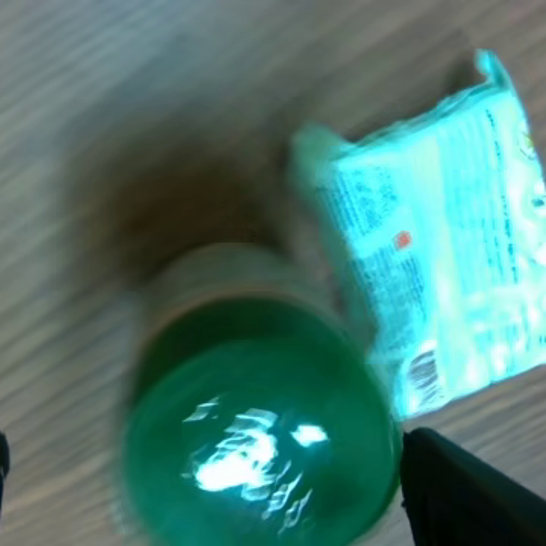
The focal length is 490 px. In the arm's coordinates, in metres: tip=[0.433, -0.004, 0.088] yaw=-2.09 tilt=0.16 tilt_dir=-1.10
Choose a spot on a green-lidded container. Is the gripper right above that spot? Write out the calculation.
Green-lidded container: at (260, 464)
Going straight down, the gripper lands at: (212, 449)
Gap right in the image ≈ 0.009 m
Gap up in the image ≈ -0.004 m
Image right, in the arm's axes = (cos(yaw), sin(yaw)) = (cos(-2.09), sin(-2.09)) = (-0.496, -0.868)
Image up, in the arm's axes = (-sin(yaw), cos(yaw)) = (0.868, -0.496)
Move = gap right × image right + gap up × image up = 0.009 × (-0.496, -0.868) + (-0.004) × (0.868, -0.496) = (-0.008, -0.006) m
Target = tip + move = (0.433, -0.004) + (-0.008, -0.006) = (0.425, -0.010) m
Length of the move = √((-0.008)² + (-0.006)²) = 0.010 m
Lined up (within 0.02 m)? 0.010 < 0.02, so yes
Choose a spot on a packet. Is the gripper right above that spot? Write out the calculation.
Packet: at (425, 194)
Going straight down, the gripper lands at: (212, 449)
Gap right in the image ≈ 0.070 m
Gap up in the image ≈ 0.040 m
Image right, in the arm's axes = (cos(yaw), sin(yaw)) = (cos(-2.09), sin(-2.09)) = (-0.496, -0.868)
Image up, in the arm's axes = (-sin(yaw), cos(yaw)) = (0.868, -0.496)
Move = gap right × image right + gap up × image up = 0.070 × (-0.496, -0.868) + 0.040 × (0.868, -0.496) = (0.000, -0.081) m
Target = tip + move = (0.433, -0.004) + (0.000, -0.081) = (0.433, -0.085) m
Length of the move = √(0.000² + (-0.081)²) = 0.081 m
Lined up (within 0.02 m)? 0.081 ≥ 0.02, so no
